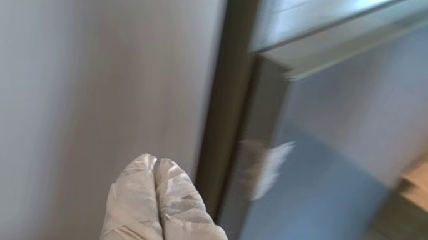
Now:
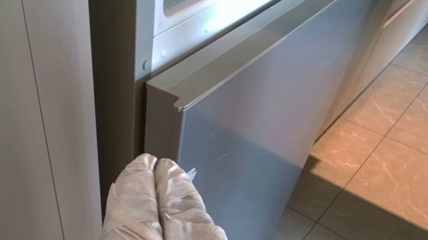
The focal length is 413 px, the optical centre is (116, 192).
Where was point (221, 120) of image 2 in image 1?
[326, 101]
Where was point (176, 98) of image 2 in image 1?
[288, 69]
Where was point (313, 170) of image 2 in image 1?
[405, 194]
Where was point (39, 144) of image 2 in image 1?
[161, 92]
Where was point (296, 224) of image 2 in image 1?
out of view
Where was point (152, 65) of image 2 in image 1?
[271, 40]
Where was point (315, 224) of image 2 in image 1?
out of view
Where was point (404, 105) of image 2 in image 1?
out of view
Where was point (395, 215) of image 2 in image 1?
out of view
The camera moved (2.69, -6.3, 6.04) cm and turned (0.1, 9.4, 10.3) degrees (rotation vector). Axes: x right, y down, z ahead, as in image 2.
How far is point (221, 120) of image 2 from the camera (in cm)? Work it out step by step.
Same point in image 1: (326, 101)
Lens distortion: small
Without the rotation = (326, 101) rotated by (-0.1, -9.4, -10.3) degrees = (229, 79)
Parallax in y = 79 − 120 = -41 px
Pixels from centre = 79 − 192 = -113 px
Depth = (focal length × move down − pixels from centre × move ahead) / parallax = (413 × (-6.3) − (-113) × 6.04) / (-41) = (-2601.9 − (-682.52)) / (-41) = -1919.38 / (-41) = 46.8 cm
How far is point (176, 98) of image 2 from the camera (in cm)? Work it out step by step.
Same point in image 1: (288, 69)
Lens distortion: small
Without the rotation = (288, 69) rotated by (-0.1, -9.4, -10.3) degrees = (190, 54)
Parallax in y = 54 − 98 = -44 px
Pixels from centre = 54 − 192 = -138 px
Depth = (focal length × move down − pixels from centre × move ahead) / parallax = (413 × (-6.3) − (-138) × 6.04) / (-44) = (-2601.9 − (-833.52)) / (-44) = -1768.38 / (-44) = 40.2 cm
